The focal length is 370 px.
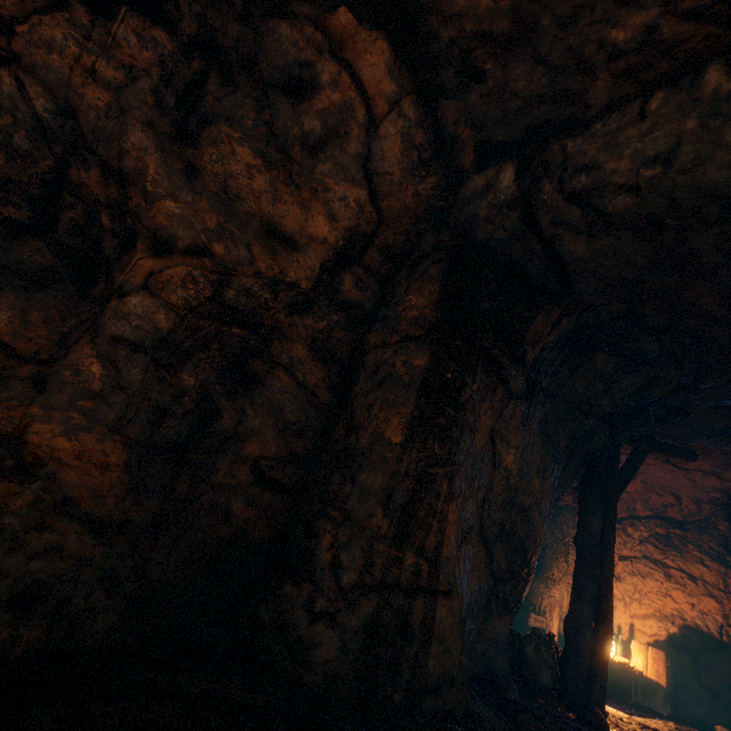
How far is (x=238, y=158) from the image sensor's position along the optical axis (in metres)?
3.62

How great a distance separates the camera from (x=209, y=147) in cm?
352

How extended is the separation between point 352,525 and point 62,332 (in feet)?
9.46

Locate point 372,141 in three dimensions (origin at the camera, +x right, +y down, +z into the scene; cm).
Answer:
(7, -224, 365)

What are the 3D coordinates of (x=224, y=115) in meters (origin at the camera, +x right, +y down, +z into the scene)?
(-1.42, -2.51, 3.68)

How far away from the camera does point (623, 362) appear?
5312 mm

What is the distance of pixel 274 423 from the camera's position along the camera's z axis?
3975 mm

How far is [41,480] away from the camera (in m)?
2.12

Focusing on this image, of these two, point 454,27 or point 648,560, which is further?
point 648,560

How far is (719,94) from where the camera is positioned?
2889mm

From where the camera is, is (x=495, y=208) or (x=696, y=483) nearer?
(x=495, y=208)

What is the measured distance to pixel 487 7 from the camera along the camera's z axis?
3.02 m

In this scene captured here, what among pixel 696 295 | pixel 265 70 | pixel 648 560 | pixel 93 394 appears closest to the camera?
pixel 93 394

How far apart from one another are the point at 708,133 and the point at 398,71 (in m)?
2.69

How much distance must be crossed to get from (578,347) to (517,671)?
16.3ft

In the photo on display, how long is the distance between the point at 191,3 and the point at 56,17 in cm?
108

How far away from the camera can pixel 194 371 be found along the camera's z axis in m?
3.21

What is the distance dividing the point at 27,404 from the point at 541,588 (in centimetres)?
1126

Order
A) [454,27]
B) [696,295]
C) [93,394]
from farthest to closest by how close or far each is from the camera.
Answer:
[696,295] > [454,27] > [93,394]

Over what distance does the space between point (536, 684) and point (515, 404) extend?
160 inches

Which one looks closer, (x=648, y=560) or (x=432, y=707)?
(x=432, y=707)

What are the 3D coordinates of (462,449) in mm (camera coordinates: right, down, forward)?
(982, 855, 3721)

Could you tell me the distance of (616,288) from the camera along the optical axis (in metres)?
4.27
